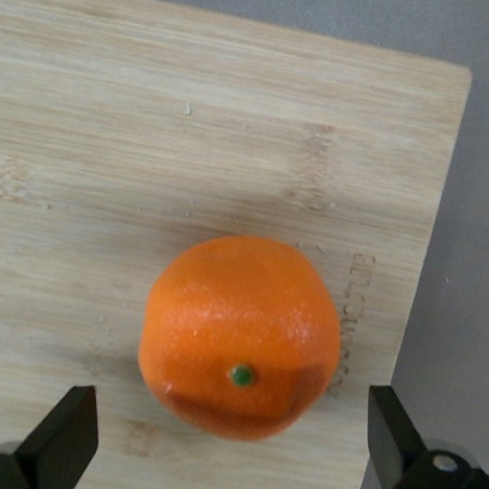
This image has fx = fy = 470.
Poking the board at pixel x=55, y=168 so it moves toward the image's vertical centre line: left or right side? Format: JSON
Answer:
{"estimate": "left"}
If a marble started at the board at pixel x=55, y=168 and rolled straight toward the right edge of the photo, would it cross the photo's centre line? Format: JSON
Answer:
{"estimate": "yes"}
